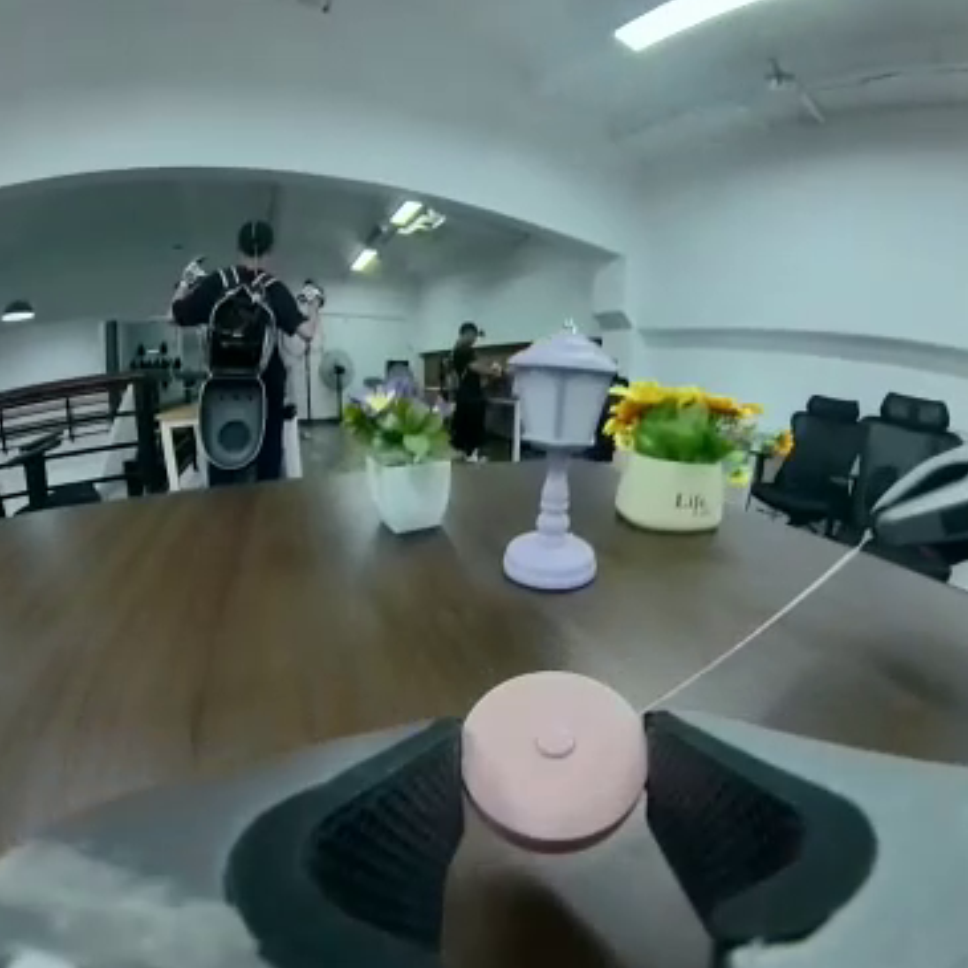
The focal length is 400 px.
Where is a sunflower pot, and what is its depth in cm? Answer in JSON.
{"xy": [664, 497], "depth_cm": 41.4}
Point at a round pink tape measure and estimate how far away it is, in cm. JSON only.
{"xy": [550, 746], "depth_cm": 8.8}
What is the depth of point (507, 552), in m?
0.310
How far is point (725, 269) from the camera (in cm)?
246.6
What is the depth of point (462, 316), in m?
4.922
